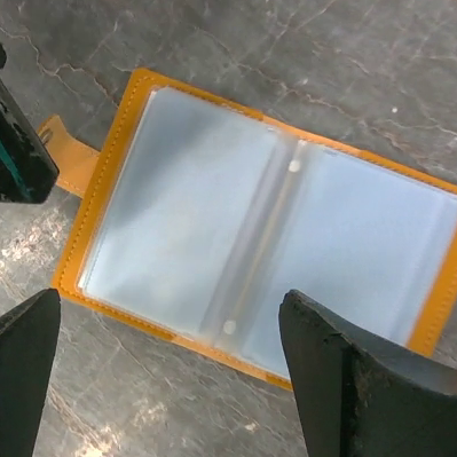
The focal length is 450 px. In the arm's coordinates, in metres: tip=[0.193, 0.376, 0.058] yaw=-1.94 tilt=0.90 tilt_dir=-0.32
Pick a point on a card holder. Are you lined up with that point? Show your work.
Card holder: at (218, 209)
Where the gripper would land if it went straight down: (174, 290)
Error right in the image ~ 0.019 m
Error up in the image ~ 0.034 m
Image right, in the arm's axes = (cos(yaw), sin(yaw)) = (cos(-1.94), sin(-1.94)) = (-0.361, -0.933)
Image up, in the arm's axes = (-sin(yaw), cos(yaw)) = (0.933, -0.361)
Move = error right * image right + error up * image up = 0.019 * (-0.361, -0.933) + 0.034 * (0.933, -0.361) = (0.025, -0.030) m
New position = tip + move = (0.193, 0.376) + (0.025, -0.030) = (0.218, 0.346) m
Length of the move = sqrt(0.025**2 + (-0.030)**2) = 0.039 m
Lined up (within 0.02 m)? 0.039 >= 0.02, so no
